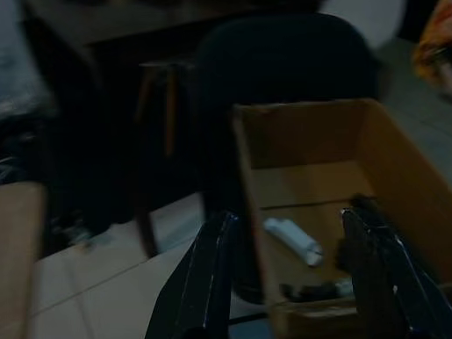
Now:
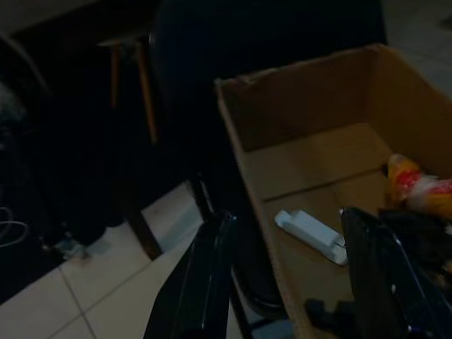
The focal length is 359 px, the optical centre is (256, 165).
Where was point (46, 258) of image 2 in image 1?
[56, 239]
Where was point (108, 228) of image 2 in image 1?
[113, 224]
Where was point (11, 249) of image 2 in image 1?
hidden
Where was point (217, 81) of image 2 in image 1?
[235, 105]
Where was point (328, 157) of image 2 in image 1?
[317, 184]
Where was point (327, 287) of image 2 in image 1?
[299, 282]
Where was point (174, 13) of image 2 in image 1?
[213, 49]
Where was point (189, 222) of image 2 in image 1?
[189, 229]
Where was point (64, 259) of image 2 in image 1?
[69, 244]
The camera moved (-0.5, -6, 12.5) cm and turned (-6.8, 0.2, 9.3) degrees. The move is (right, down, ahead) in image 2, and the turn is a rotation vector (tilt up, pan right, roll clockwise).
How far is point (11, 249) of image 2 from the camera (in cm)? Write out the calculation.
Same point in image 1: hidden, so can't triangulate
Depth ≈ 104.5 cm
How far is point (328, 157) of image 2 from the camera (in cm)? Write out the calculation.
Same point in image 1: (317, 184)
Lens distortion: small
Corrected for the turn = (317, 184) rotated by (6.8, -0.2, -9.3) degrees = (315, 131)
Disparity in y = 131 - 157 = -26 px
Pixels from centre = 131 - 165 = -34 px
Depth = (focal length * move down - pixels from centre * move ahead) / disparity = (359 * (-6) - (-34) * 12.5) / (-26) = (-2154 - (-425)) / (-26) = -1729 / (-26) = 66.5 cm
